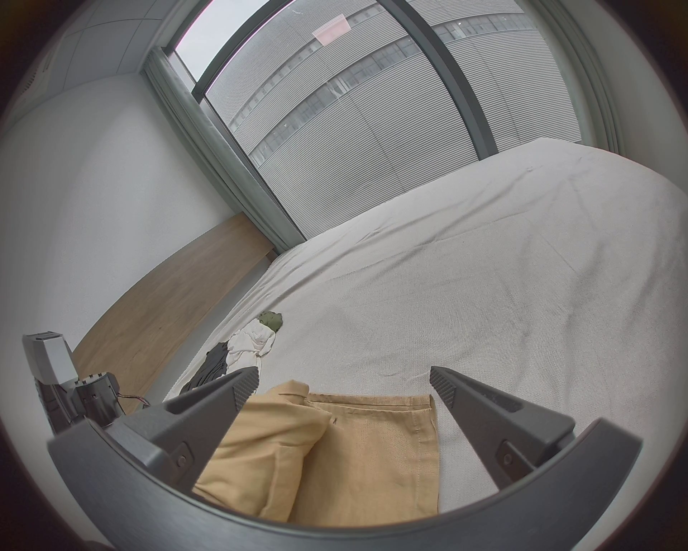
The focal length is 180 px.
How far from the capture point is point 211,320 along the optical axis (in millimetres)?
921

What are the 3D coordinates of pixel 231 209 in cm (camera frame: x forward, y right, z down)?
(128.6, -88.6, -53.5)

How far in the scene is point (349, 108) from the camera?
854mm

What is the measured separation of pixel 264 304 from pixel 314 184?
0.878m

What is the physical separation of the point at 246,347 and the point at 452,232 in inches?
23.39

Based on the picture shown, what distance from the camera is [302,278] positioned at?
0.681m

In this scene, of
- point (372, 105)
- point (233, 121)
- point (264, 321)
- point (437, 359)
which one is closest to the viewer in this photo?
point (437, 359)

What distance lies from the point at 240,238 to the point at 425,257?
4.151 ft

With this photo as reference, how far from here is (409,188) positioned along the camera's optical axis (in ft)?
3.398

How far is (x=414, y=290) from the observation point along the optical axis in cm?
33.0

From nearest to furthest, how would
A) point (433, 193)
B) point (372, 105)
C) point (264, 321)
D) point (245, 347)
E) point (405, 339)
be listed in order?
point (405, 339) < point (245, 347) < point (264, 321) < point (433, 193) < point (372, 105)

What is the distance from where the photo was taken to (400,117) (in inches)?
32.39

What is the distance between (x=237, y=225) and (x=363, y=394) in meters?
1.403

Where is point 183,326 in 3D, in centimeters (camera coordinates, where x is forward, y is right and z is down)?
(76.4, -83.0, 25.9)

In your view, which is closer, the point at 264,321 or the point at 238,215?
the point at 264,321

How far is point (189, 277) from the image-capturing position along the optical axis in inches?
34.24

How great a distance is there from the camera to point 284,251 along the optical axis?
1.454m

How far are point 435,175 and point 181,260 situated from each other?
5.138ft

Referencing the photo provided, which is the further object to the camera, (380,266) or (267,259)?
(267,259)

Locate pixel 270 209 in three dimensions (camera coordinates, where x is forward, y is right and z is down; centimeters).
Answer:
(123.3, -52.4, -48.3)

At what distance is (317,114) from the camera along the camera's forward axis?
91.1 cm

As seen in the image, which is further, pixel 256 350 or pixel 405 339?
pixel 256 350
